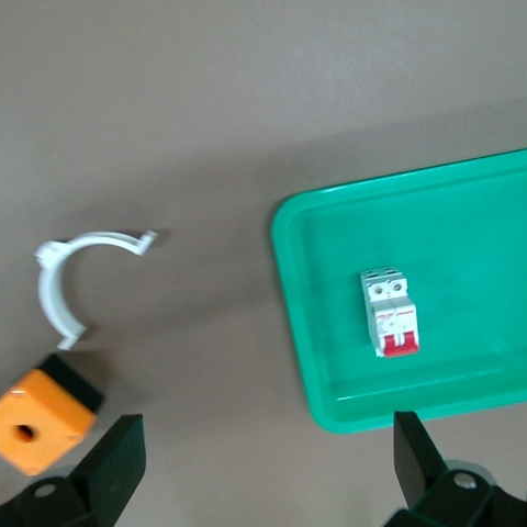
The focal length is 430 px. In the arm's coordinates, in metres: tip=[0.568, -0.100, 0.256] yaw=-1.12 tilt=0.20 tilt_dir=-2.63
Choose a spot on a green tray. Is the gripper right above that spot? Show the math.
Green tray: at (509, 244)
Going straight down, the gripper lands at: (279, 249)
Error right in the image ≈ 0.230 m
Error up in the image ≈ -0.005 m
Image right, in the arm's axes = (cos(yaw), sin(yaw)) = (cos(-1.12), sin(-1.12)) = (0.436, -0.900)
Image up, in the arm's axes = (-sin(yaw), cos(yaw)) = (0.900, 0.436)
Move = error right · image right + error up · image up = 0.230 · (0.436, -0.900) + (-0.005) · (0.900, 0.436) = (0.096, -0.209) m
New position = tip + move = (0.568, -0.100) + (0.096, -0.209) = (0.664, -0.309) m
Length of the move = √(0.096² + (-0.209)²) = 0.230 m
Lined up (within 0.02 m)? 0.230 ≥ 0.02, so no
